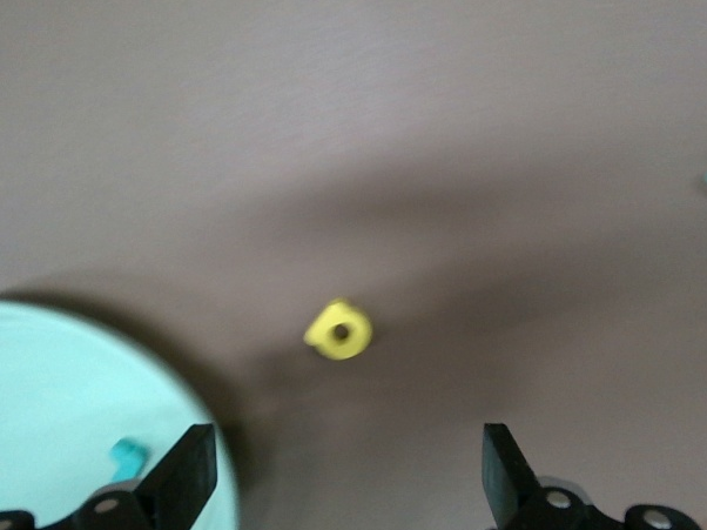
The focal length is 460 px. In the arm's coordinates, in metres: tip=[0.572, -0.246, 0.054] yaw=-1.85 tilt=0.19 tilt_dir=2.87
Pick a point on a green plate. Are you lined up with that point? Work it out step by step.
Green plate: at (69, 420)
Where the gripper would land: (357, 354)
Error right in the image ≈ -0.141 m
Error up in the image ≈ -0.028 m
Image right, in the arm's axes = (cos(yaw), sin(yaw)) = (cos(-1.85), sin(-1.85)) = (-0.276, -0.961)
Image up, in the arm's axes = (-sin(yaw), cos(yaw)) = (0.961, -0.276)
Move = error right * image right + error up * image up = -0.141 * (-0.276, -0.961) + (-0.028) * (0.961, -0.276) = (0.012, 0.143) m
Goal = tip + move = (0.572, -0.246) + (0.012, 0.143) = (0.584, -0.103) m
Length of the move = sqrt(0.012^2 + 0.143^2) = 0.144 m
Lined up (within 0.02 m)? 0.144 >= 0.02, so no
